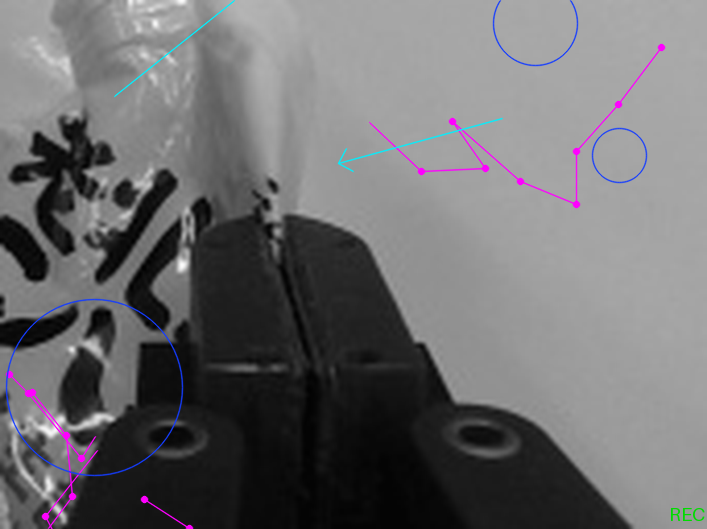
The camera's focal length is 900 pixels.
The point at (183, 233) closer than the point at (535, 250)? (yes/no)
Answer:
Yes.
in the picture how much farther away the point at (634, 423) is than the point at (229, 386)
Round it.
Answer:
About 14 centimetres.
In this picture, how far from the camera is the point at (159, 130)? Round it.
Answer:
About 13 centimetres.
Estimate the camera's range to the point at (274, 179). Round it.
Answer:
About 12 centimetres.
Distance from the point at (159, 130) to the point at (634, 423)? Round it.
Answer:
About 14 centimetres.
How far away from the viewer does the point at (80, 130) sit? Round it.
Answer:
About 12 centimetres.
